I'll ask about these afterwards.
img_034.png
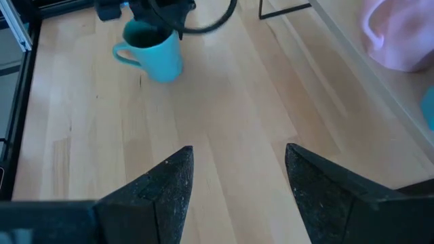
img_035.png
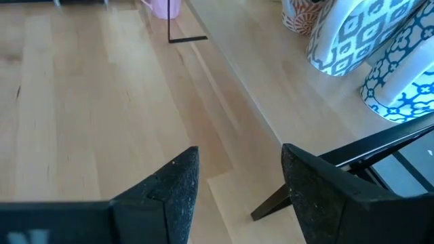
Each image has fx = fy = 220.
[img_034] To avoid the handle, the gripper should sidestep right.
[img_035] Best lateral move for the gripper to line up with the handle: right.
